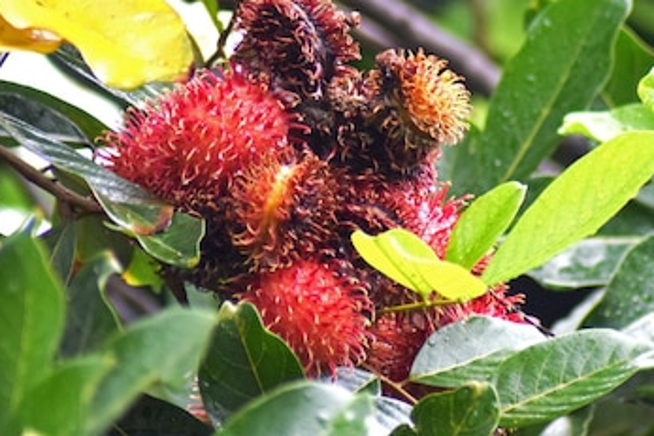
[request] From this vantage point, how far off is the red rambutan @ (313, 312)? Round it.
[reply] About 65cm.
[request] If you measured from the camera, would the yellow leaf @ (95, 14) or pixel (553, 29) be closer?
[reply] The yellow leaf @ (95, 14).
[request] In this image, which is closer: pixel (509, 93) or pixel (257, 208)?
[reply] Pixel (257, 208).
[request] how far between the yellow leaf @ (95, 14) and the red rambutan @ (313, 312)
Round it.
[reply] About 12cm.
